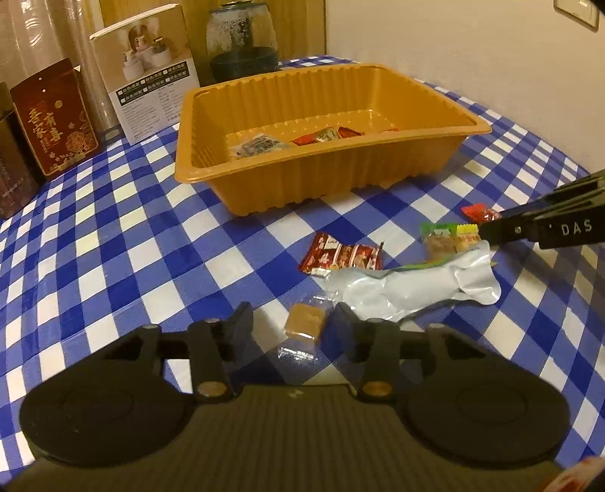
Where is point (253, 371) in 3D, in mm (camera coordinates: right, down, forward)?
(-24, 76, 148)

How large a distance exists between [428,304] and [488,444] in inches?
4.91

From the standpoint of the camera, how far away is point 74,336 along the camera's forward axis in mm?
156

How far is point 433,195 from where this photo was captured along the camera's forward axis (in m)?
0.238

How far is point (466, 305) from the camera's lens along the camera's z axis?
0.531 ft

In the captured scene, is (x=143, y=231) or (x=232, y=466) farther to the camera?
(x=143, y=231)

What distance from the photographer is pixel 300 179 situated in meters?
0.210

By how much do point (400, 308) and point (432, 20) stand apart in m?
0.549

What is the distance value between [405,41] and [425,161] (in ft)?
1.356

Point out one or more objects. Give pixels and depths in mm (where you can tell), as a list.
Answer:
- clear-wrapped caramel (303, 323)
- crinkled silver pouch (408, 287): 151 mm

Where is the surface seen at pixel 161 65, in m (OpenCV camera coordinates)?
(-0.189, -0.245, 0.309)

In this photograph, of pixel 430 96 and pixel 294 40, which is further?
pixel 294 40

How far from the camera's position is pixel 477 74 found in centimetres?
37.2

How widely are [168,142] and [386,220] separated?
30.3 centimetres

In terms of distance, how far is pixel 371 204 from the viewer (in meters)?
0.233

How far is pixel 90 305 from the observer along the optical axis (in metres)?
0.176

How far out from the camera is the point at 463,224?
0.211m

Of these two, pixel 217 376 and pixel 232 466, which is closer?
pixel 232 466
